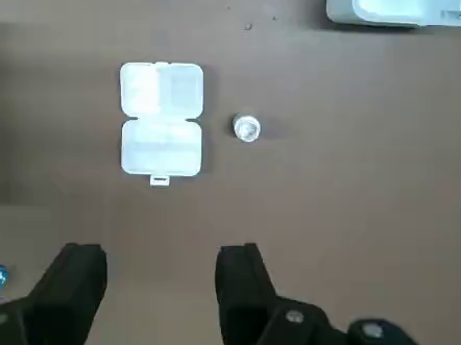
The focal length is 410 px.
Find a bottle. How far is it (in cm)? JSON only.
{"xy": [245, 127], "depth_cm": 53.0}
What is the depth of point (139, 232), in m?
0.607
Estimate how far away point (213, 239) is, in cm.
60.3
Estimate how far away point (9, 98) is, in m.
0.568
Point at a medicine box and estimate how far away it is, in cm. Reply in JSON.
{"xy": [162, 119], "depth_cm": 55.2}
